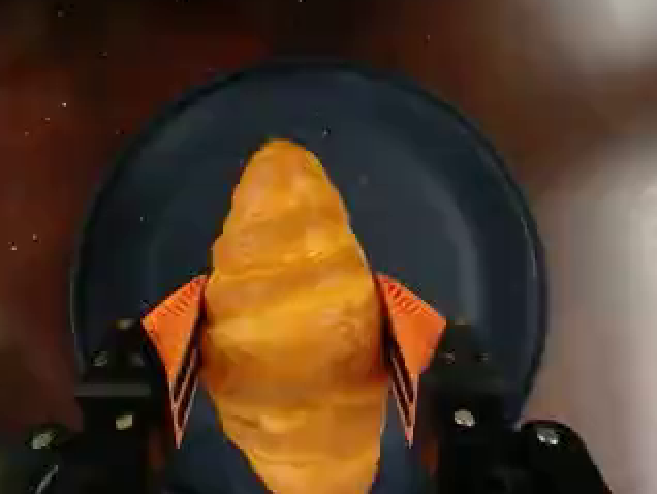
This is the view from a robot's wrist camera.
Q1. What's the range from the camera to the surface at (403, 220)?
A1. 28.6 centimetres

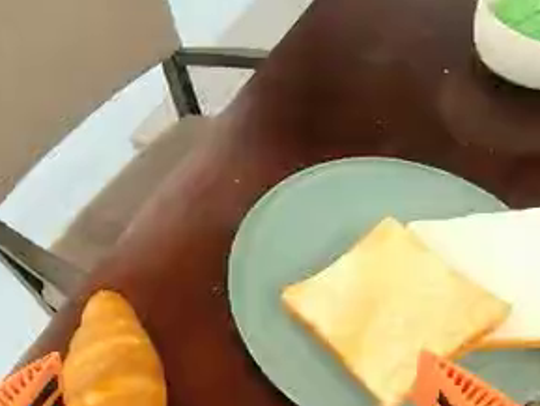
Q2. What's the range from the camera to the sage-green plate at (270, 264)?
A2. 36.2 centimetres

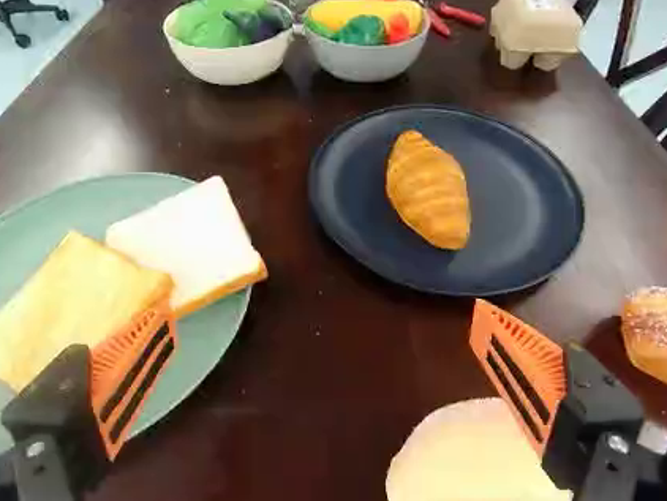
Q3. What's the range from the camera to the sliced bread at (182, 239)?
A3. 29.9 centimetres

